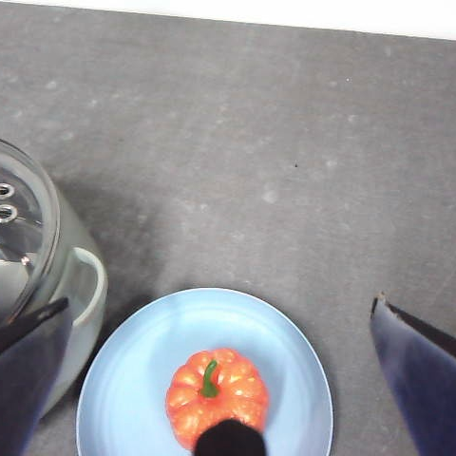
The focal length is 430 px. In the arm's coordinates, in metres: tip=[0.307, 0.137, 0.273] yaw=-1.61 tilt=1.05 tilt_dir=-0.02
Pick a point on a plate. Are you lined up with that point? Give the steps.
Plate: at (131, 379)
Where the gripper would land if lowered vertically: below the picture
Gap right in the picture ~ -0.085 m
Gap up in the picture ~ 0.066 m
Picture right, in the arm's axes = (cos(yaw), sin(yaw)) = (cos(-1.61), sin(-1.61)) = (-0.039, -0.999)
Picture up, in the arm's axes = (-sin(yaw), cos(yaw)) = (0.999, -0.039)
Move = gap right * picture right + gap up * picture up = -0.085 * (-0.039, -0.999) + 0.066 * (0.999, -0.039) = (0.069, 0.082) m
New position = tip + move = (0.307, 0.137) + (0.069, 0.082) = (0.376, 0.219) m
Length of the move = sqrt(0.069**2 + 0.082**2) = 0.107 m
Lined up (within 0.02 m)? 0.107 >= 0.02, so no
